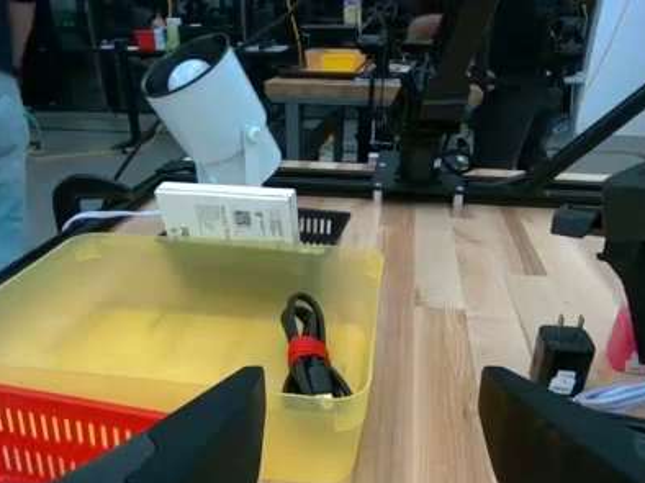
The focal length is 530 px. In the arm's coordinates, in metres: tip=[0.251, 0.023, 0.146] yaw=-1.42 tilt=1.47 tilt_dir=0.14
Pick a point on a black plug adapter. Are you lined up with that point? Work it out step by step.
Black plug adapter: at (563, 354)
Where the gripper would land if it went straight down: below the image
Offset right in the image ≈ 0.147 m
Offset up in the image ≈ 0.209 m
Image right, in the arm's axes = (cos(yaw), sin(yaw)) = (cos(-1.42), sin(-1.42)) = (0.150, -0.989)
Image up, in the arm's axes = (-sin(yaw), cos(yaw)) = (0.989, 0.150)
Move = offset right × image right + offset up × image up = 0.147 × (0.150, -0.989) + 0.209 × (0.989, 0.150) = (0.229, -0.114) m
New position = tip + move = (0.251, 0.023) + (0.229, -0.114) = (0.480, -0.091) m
Length of the move = √(0.229² + (-0.114)²) = 0.256 m
Lined up (within 0.02 m)? 0.256 ≥ 0.02, so no
